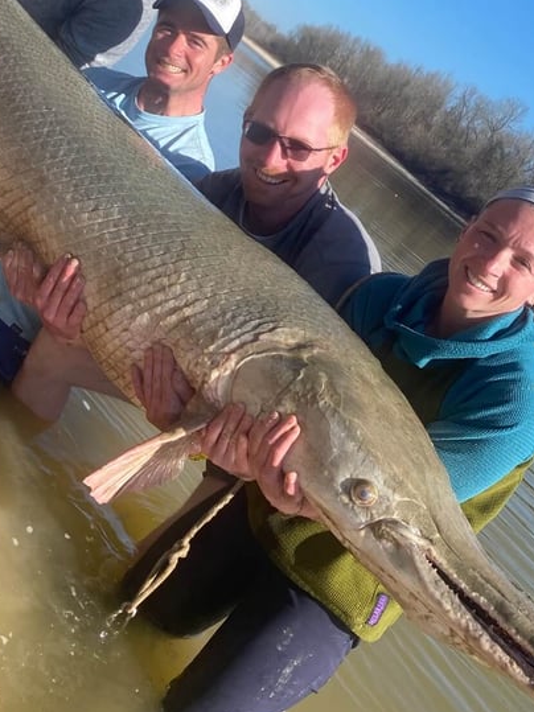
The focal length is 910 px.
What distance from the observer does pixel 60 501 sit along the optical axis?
3.23 meters

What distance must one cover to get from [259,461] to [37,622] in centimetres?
81

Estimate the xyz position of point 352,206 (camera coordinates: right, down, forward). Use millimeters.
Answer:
(1791, -3149, 19089)

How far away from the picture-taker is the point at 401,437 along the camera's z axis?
2.62m

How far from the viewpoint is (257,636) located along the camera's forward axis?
282 cm

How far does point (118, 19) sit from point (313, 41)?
64945 millimetres

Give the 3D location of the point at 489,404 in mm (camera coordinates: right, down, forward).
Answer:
(666, 139, 2838)

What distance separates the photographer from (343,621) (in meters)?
2.83

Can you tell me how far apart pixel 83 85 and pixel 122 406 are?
1.55 m

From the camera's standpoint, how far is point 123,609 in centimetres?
301

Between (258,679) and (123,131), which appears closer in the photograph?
(258,679)

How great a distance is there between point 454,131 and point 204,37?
5112 centimetres

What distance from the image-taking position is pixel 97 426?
3.93 metres

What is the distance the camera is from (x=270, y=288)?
2.92m

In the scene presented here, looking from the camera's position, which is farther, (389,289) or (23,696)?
(389,289)

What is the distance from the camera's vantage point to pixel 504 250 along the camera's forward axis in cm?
298

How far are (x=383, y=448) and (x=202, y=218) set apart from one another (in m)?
1.04

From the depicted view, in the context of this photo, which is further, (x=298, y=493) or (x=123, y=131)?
(x=123, y=131)

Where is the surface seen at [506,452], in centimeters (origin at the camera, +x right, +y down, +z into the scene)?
(70, 28, 281)

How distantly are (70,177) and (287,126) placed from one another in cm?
89

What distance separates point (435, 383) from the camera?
10.1 ft
